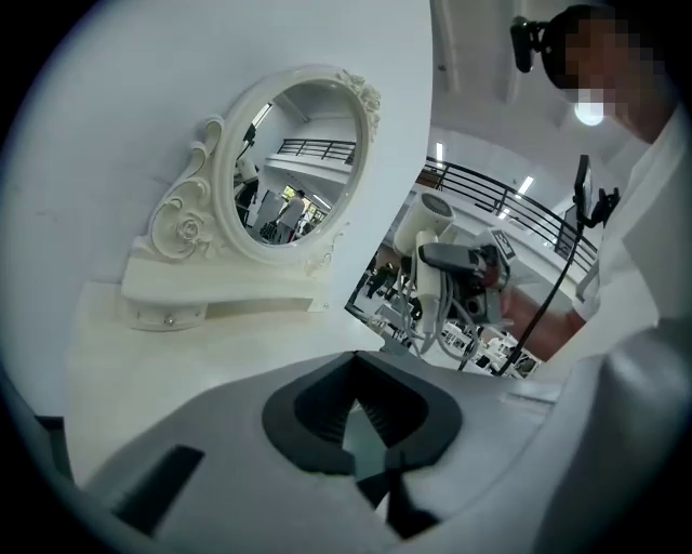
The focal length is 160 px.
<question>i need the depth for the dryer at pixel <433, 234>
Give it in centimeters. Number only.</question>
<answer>22.9</answer>
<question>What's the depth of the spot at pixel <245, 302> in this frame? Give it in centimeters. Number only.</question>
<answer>44.1</answer>
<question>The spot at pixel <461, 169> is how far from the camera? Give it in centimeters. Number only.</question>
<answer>259.7</answer>
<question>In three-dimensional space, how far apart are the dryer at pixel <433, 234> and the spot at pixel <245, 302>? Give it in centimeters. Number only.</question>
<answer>50.8</answer>
